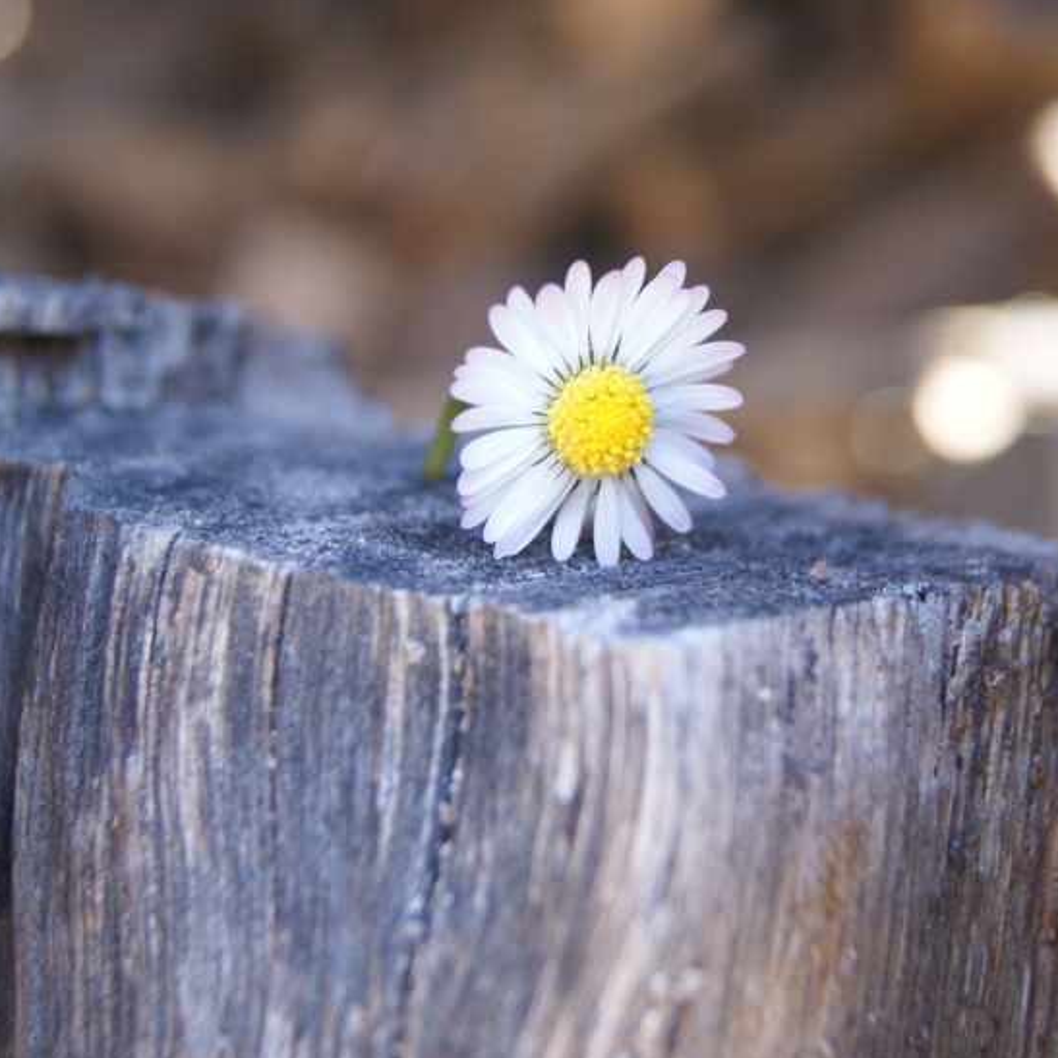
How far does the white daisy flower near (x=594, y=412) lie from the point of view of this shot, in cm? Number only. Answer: 10.4
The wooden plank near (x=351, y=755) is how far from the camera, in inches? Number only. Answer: 3.5
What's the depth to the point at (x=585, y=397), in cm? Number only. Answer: 10.5
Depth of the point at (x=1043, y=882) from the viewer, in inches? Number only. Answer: 3.9
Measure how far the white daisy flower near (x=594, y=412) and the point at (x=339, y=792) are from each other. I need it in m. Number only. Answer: 0.033
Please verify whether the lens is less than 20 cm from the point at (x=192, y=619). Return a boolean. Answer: True
